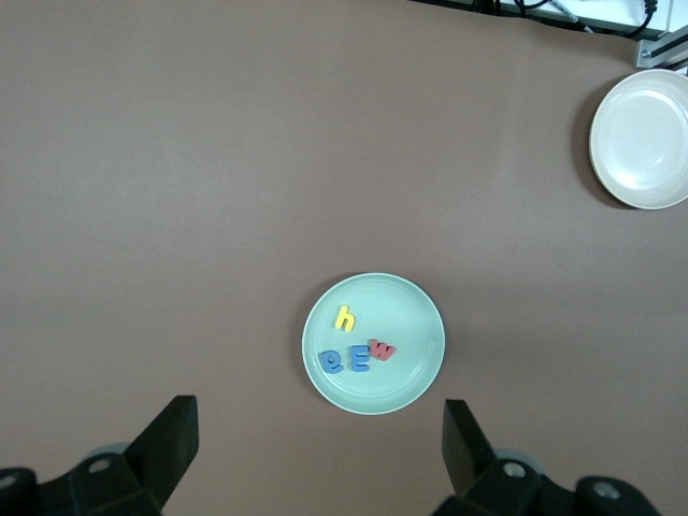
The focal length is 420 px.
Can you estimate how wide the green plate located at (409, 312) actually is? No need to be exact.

200 millimetres

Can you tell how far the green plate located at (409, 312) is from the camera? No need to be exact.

596 millimetres

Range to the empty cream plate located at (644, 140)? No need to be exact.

616 millimetres

